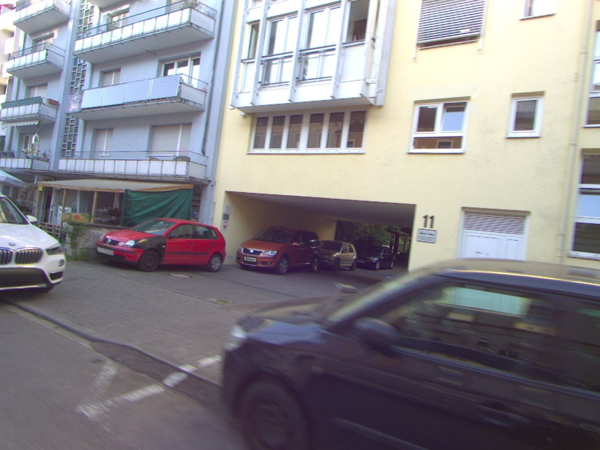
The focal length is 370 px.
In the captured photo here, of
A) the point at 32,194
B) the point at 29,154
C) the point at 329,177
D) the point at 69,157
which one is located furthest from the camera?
the point at 32,194

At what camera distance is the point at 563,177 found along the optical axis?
8.33 metres

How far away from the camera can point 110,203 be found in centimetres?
2044

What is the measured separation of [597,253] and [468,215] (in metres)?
3.43

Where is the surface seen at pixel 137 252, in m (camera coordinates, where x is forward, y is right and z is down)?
(9.46, -4.12, 0.69)

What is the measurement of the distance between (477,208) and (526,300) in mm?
8086

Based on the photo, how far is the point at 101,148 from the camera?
60.4 feet

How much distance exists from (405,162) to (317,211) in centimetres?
709

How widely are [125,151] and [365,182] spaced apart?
11.8m

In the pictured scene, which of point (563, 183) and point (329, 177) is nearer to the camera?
point (563, 183)

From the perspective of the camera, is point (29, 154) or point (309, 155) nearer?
point (309, 155)

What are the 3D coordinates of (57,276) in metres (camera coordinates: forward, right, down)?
(5.98, -3.89, 0.79)

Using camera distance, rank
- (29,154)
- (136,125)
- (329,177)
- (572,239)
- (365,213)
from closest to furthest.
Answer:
(572,239), (329,177), (365,213), (136,125), (29,154)

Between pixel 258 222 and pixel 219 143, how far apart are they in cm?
341

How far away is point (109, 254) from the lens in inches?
372

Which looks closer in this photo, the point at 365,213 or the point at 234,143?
the point at 234,143

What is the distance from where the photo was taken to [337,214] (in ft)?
55.1

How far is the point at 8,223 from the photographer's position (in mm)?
6217

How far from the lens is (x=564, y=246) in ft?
26.8

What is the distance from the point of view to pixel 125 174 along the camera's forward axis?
16851mm

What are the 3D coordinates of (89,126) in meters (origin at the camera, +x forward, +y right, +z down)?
(18.78, -10.53, -4.71)

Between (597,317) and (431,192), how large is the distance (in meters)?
8.52

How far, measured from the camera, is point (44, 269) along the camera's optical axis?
5.66m
